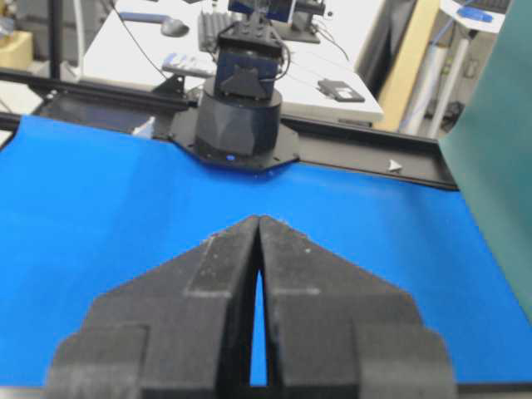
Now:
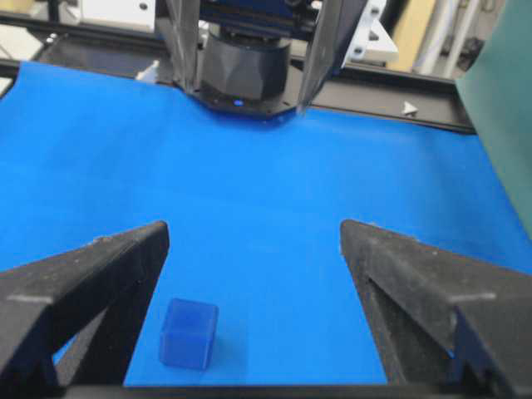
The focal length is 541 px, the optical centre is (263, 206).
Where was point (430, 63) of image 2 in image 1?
[414, 124]
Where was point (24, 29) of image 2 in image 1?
[25, 85]
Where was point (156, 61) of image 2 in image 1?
[152, 118]
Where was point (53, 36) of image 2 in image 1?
[53, 92]
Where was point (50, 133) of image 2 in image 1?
[48, 183]
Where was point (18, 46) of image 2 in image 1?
[19, 101]
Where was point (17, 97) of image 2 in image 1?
[17, 149]
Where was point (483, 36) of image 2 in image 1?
[464, 100]
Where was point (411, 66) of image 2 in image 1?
[396, 127]
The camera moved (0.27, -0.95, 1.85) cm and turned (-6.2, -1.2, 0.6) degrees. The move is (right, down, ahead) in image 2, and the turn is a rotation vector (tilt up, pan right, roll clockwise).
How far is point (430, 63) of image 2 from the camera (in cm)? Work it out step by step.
In image 1: (414, 124)
Lens distortion: small
Corrected for the turn = (414, 124) rotated by (6.2, 1.2, -0.6) degrees = (429, 60)
Shift in y = 60 − 63 = -3 px, too small to triangulate
Estimated depth ≈ 213.3 cm
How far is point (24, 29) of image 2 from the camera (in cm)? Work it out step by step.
In image 1: (25, 85)
Lens distortion: small
Corrected for the turn = (25, 85) rotated by (6.2, 1.2, -0.6) degrees = (30, 26)
Shift in x = 30 − 24 = 6 px, too small to triangulate
Estimated depth ≈ 84.1 cm
